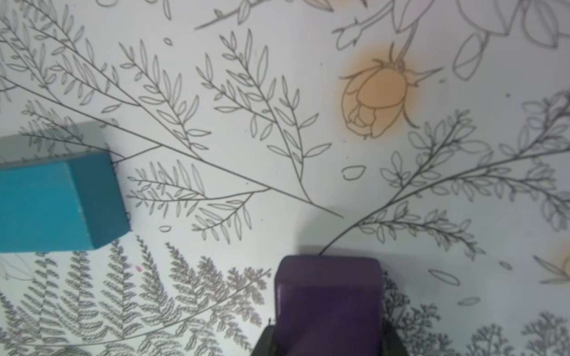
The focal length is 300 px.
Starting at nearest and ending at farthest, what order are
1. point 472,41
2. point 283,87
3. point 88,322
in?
point 472,41 → point 283,87 → point 88,322

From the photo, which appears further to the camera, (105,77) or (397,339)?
(105,77)

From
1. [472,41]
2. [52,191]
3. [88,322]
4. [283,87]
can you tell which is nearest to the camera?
[472,41]

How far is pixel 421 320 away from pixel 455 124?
56 mm

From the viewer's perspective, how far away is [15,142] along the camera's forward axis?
0.431 ft

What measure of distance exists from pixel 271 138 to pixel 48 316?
13.5cm

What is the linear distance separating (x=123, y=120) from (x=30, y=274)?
88 mm

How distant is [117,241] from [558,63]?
148mm

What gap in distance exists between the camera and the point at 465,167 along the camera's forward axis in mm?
75

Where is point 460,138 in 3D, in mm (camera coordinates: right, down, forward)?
(46, -10, 73)

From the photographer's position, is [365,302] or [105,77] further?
[105,77]

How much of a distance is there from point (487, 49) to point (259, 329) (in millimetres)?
107

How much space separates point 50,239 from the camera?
0.375ft

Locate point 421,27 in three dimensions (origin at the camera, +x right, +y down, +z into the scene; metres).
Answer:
(0.034, -0.035, 0.071)

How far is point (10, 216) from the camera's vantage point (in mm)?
119

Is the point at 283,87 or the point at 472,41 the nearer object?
the point at 472,41

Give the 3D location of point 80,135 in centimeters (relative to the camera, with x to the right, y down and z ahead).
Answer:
(-7.2, -1.5, 11.9)

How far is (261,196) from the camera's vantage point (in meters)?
0.10

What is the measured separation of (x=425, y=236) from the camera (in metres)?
0.08

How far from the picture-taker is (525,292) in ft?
0.25

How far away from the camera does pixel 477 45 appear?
0.07 m

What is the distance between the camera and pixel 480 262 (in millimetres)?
79
